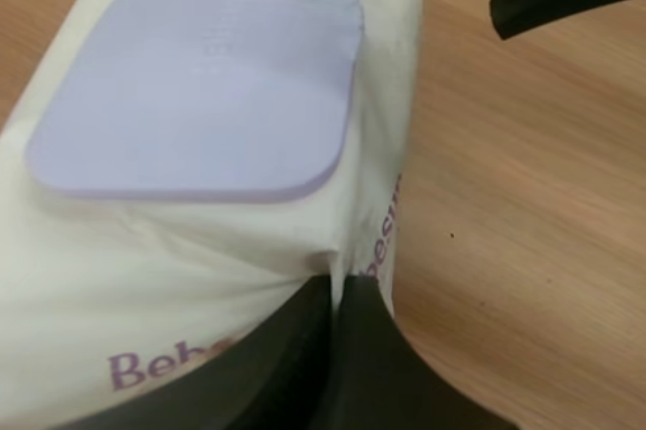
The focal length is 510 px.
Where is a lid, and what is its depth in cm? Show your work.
Pixel: (199, 66)
Edge pixels: (73, 63), (353, 71)
Size in pixels = √((353 - 73)² + (71 - 63)²) = 280 px
Physical size ≈ 7.1 cm
Depth = focal length × physical size / size in pixels = 510 × 7.1 / 280 = 12.9 cm
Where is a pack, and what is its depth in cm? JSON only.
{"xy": [167, 255], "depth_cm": 10.9}
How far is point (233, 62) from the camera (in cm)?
12.7
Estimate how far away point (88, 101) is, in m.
0.119
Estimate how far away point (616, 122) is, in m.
0.275
